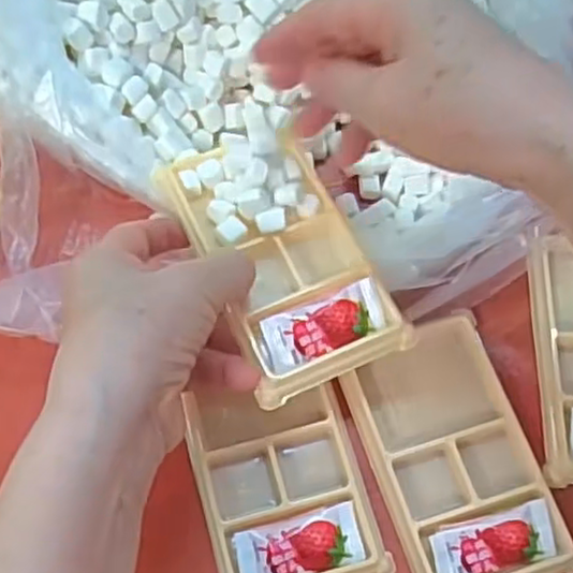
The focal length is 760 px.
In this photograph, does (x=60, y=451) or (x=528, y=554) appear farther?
(x=528, y=554)

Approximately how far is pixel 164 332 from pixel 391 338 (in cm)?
11.9

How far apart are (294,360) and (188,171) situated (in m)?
0.112

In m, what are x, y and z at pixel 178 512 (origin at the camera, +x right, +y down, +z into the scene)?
(-0.052, 0.109, 0.362)

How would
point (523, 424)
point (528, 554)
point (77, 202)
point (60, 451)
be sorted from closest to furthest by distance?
1. point (60, 451)
2. point (528, 554)
3. point (523, 424)
4. point (77, 202)

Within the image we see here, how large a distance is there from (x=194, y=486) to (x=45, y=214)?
0.163 metres

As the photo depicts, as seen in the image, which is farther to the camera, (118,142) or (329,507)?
(118,142)

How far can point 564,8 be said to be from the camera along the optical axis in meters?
0.396

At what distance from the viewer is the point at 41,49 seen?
0.378m

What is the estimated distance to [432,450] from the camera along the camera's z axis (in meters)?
0.374

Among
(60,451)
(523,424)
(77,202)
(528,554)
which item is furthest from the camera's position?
(77,202)

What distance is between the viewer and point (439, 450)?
14.65 inches

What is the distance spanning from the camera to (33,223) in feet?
1.302

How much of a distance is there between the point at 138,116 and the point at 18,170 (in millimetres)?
67

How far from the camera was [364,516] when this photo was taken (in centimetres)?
35.4

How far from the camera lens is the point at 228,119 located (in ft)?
1.406

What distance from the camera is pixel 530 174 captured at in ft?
0.897

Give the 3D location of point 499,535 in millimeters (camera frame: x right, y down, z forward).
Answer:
(98, 115, 347)

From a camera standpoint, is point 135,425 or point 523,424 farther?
point 523,424

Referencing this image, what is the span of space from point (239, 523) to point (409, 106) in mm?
200

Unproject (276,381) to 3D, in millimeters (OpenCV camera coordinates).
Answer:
(-5, 43, 339)

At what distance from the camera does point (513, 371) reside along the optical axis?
39.8 cm

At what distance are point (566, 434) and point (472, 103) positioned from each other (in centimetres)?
18.1
